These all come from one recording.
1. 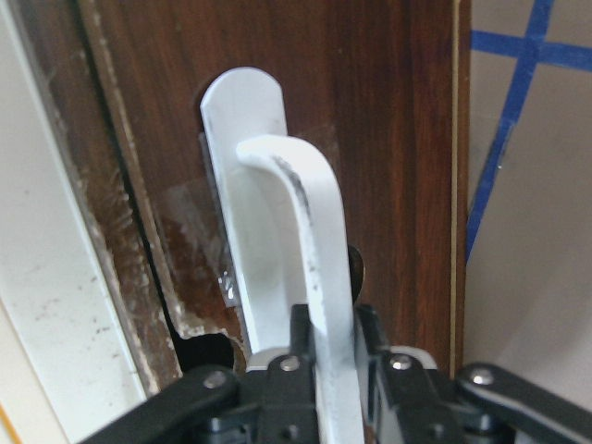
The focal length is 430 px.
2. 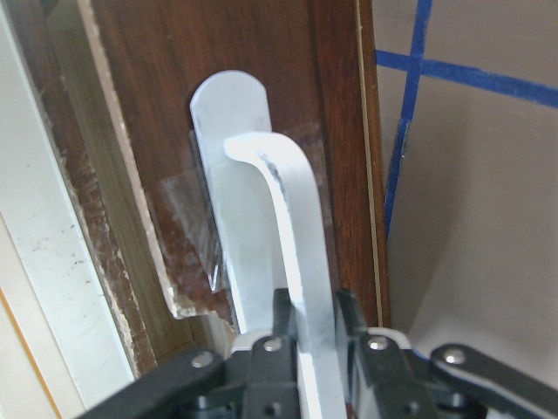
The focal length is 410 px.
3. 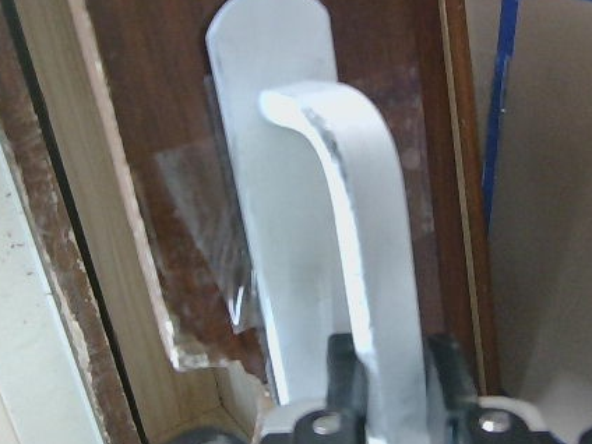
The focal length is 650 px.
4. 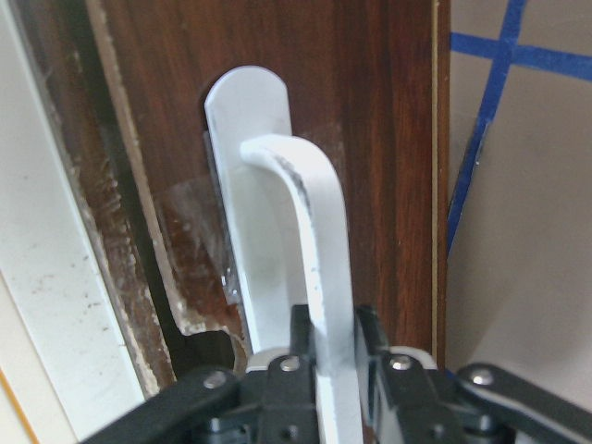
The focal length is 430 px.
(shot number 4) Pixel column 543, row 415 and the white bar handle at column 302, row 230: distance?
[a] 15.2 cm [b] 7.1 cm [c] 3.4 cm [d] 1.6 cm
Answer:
[b] 7.1 cm
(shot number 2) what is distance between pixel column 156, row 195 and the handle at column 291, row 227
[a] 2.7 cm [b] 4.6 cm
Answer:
[b] 4.6 cm
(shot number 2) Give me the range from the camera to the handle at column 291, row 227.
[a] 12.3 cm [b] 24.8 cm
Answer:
[a] 12.3 cm
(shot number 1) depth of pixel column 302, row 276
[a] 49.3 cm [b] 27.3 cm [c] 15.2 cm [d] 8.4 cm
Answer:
[c] 15.2 cm
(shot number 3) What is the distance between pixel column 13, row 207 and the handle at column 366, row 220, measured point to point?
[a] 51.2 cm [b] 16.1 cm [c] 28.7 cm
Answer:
[b] 16.1 cm
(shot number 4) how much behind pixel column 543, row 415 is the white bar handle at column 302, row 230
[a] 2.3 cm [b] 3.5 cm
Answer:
[b] 3.5 cm
